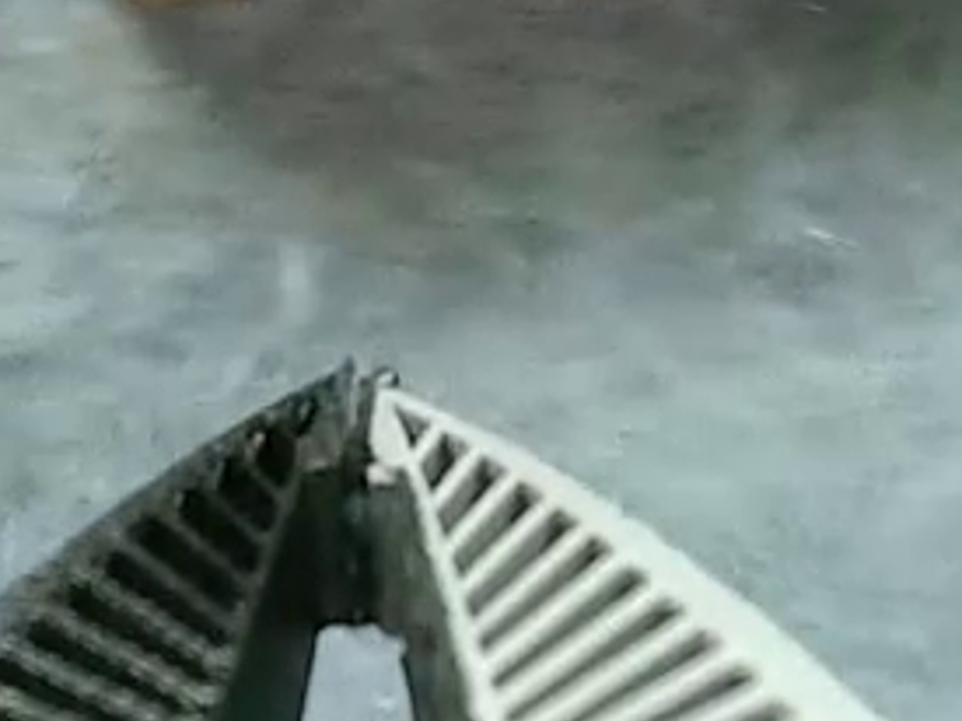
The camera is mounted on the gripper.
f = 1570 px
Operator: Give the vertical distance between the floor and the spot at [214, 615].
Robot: 0.055 meters
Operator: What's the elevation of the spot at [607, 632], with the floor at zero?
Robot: 0.058 meters
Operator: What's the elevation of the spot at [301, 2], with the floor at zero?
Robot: 0.000 meters
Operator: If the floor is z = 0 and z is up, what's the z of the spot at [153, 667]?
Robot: 0.060 meters
